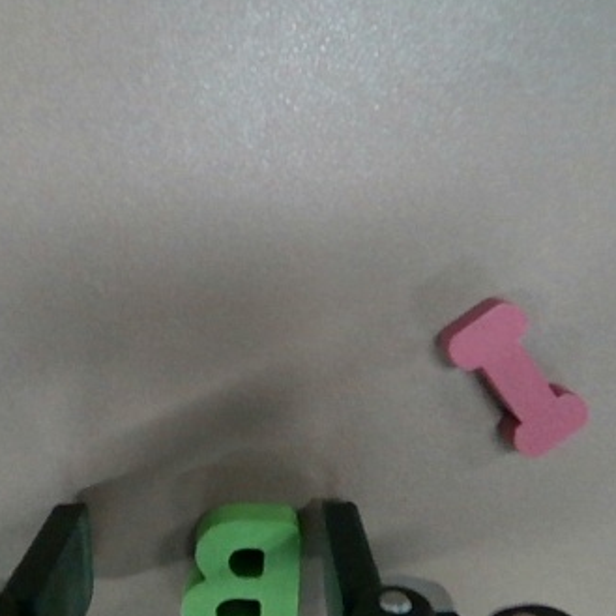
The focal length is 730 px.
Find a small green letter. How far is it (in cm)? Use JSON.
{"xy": [242, 592], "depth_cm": 15.0}
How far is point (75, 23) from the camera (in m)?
0.142
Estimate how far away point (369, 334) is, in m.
0.151
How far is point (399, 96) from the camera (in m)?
0.145
